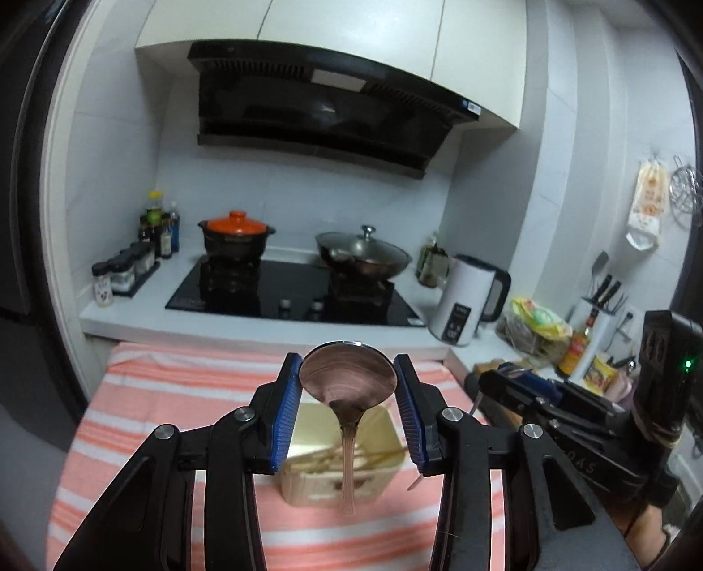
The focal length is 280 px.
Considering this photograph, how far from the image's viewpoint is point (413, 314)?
35.19 inches

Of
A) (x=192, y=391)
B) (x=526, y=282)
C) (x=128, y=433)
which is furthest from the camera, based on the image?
(x=526, y=282)

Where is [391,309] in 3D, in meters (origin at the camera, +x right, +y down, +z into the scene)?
(0.129, 0.077, 0.892)

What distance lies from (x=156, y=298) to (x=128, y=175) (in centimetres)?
43.9

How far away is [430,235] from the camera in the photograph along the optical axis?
1.25m

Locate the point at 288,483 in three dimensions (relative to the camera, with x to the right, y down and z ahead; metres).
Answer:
(-0.082, 0.262, 0.290)

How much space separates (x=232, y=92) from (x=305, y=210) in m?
0.56

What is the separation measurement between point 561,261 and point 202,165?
138.9 cm

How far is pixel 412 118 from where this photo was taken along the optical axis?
2.715 feet

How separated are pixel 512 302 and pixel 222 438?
3.316ft

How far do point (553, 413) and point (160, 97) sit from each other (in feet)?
4.08

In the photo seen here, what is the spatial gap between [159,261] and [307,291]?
1.893ft

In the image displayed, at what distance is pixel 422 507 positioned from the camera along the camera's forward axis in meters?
0.34

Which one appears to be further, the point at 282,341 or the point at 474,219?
the point at 474,219

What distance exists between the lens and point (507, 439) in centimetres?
6.6

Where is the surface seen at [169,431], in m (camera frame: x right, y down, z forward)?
(-0.054, 0.043, 0.061)

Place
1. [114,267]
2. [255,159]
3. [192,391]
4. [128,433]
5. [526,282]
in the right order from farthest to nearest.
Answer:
[255,159], [526,282], [114,267], [192,391], [128,433]

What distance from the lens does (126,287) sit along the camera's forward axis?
593mm

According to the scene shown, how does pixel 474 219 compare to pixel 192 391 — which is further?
pixel 474 219

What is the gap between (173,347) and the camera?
21.06 inches

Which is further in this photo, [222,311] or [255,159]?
[255,159]

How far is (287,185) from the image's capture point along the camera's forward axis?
102.3cm

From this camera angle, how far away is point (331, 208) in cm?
110.4
